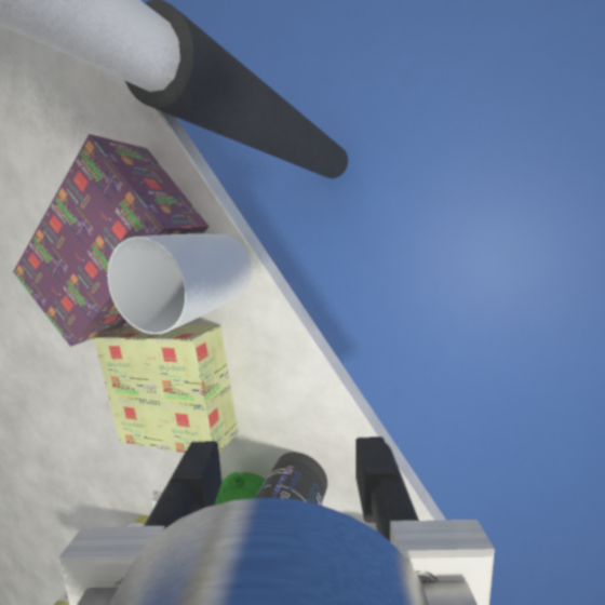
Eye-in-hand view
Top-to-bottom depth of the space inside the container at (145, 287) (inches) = 4.3
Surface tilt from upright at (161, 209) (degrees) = 0
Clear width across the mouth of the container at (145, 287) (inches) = 3.1
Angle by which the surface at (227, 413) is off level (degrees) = 90
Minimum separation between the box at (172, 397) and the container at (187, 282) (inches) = 1.2
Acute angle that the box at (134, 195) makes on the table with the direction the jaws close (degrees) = 39
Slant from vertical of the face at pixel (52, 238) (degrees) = 90
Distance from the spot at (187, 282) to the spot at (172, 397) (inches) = 7.1
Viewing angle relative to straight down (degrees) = 24
